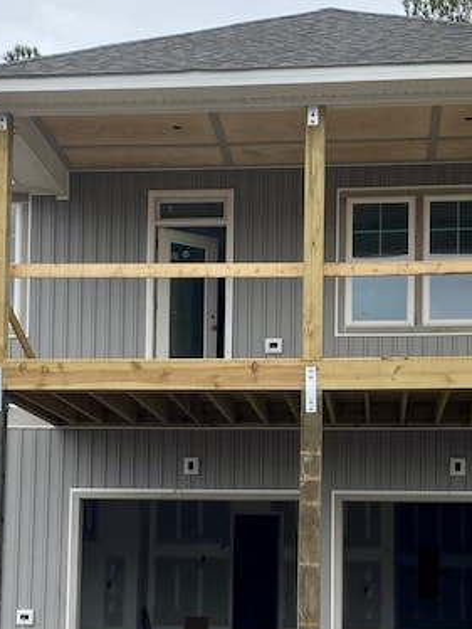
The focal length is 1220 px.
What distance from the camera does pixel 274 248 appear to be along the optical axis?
48.4 feet

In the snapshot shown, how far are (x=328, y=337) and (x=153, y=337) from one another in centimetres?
207

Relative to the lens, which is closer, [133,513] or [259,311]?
[259,311]

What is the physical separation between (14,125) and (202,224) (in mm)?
3001

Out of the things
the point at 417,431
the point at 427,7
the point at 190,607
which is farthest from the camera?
the point at 427,7

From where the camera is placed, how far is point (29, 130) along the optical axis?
13.2 metres

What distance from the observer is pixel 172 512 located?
20.0 metres

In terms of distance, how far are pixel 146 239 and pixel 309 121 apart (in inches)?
140

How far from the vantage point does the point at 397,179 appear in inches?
574

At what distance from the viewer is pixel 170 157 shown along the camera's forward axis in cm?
1452

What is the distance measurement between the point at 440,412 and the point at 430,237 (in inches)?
93.5

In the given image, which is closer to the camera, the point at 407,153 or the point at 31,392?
the point at 31,392

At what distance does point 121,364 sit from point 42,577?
3.85m

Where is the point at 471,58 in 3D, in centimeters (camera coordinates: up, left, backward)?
(232, -215, -1165)

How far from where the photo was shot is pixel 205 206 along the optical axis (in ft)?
49.2

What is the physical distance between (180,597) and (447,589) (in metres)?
4.33

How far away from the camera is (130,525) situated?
19574mm

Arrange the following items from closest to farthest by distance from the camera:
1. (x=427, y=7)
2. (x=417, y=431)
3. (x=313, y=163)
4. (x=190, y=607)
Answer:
(x=313, y=163)
(x=417, y=431)
(x=190, y=607)
(x=427, y=7)

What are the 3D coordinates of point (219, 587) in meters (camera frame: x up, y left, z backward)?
(-4.46, 0.27, -19.69)

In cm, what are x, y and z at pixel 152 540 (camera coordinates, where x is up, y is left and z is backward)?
(-372, 139, -1992)

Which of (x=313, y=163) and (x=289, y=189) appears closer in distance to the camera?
(x=313, y=163)

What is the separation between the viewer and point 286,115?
42.6ft

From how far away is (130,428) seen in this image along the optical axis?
14.4 meters
